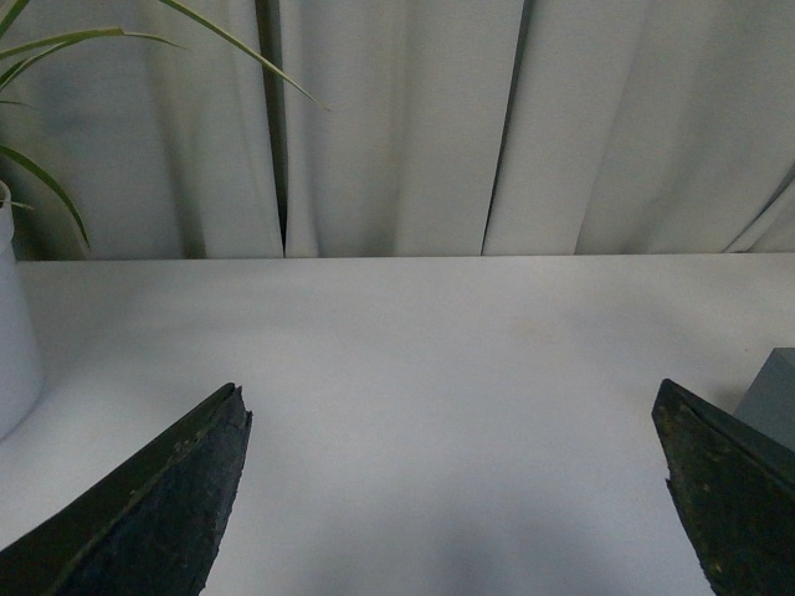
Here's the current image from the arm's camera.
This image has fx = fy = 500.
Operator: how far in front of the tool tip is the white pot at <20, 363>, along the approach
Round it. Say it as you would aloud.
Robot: Seventeen centimetres.
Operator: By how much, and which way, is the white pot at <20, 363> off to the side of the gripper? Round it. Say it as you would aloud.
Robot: Left twenty-five centimetres.
